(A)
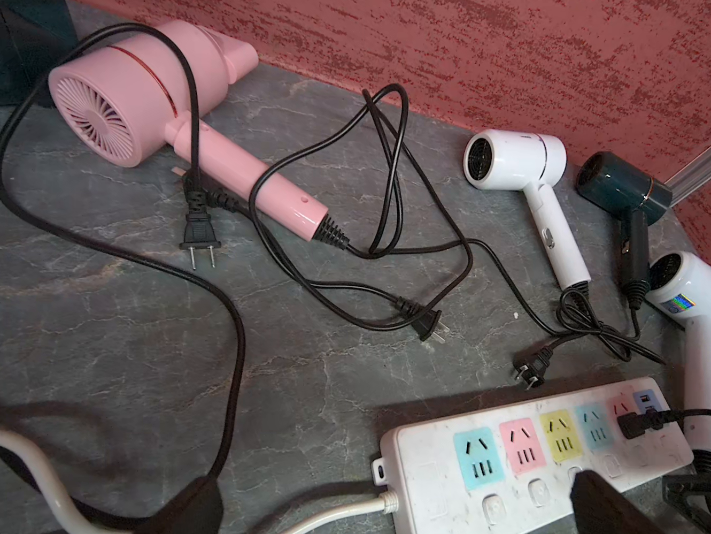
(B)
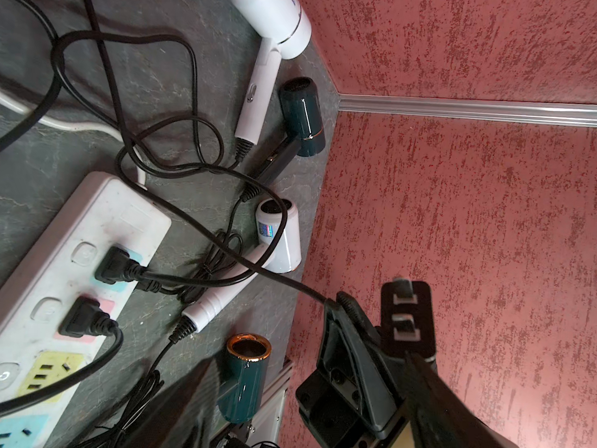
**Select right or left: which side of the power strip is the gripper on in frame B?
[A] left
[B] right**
[B]

